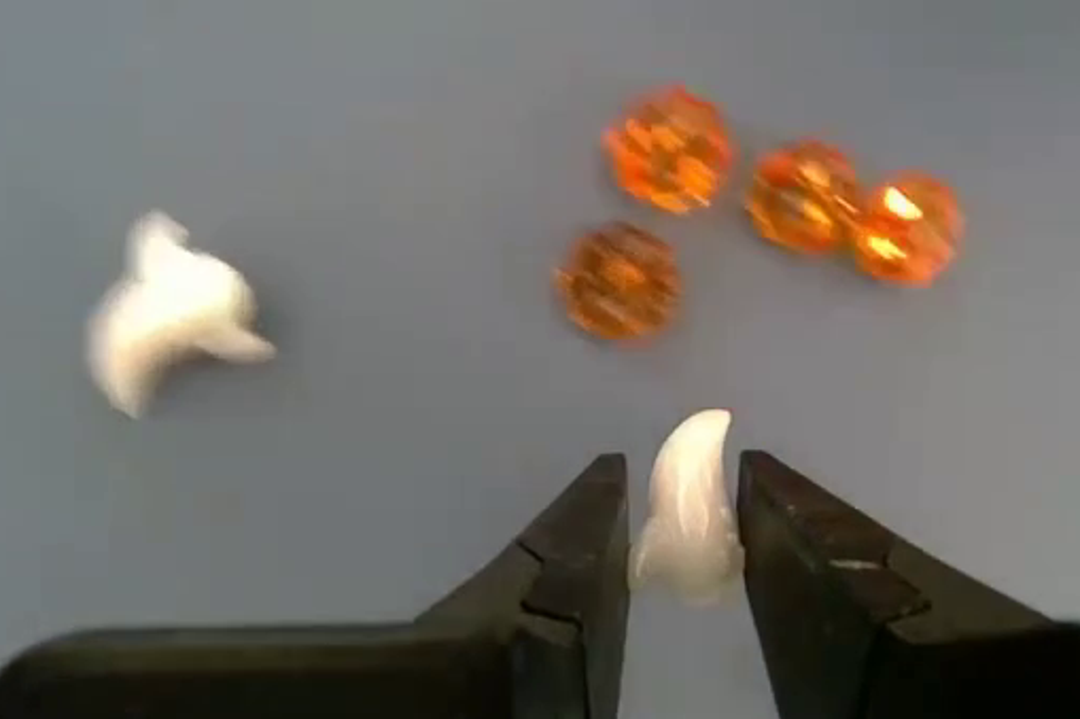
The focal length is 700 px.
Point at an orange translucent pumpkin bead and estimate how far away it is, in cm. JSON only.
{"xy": [667, 141], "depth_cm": 13.6}
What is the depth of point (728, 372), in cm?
14.8
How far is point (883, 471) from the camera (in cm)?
15.6
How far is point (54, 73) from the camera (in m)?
0.121
